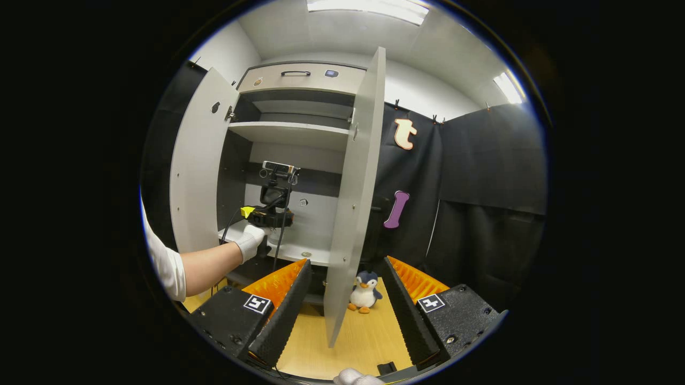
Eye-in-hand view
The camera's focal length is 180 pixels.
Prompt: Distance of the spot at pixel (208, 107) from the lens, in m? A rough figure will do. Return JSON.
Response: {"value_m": 0.31}

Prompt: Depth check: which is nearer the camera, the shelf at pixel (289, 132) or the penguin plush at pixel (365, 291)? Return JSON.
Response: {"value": "shelf"}

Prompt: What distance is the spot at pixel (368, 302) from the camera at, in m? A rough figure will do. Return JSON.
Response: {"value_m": 0.68}

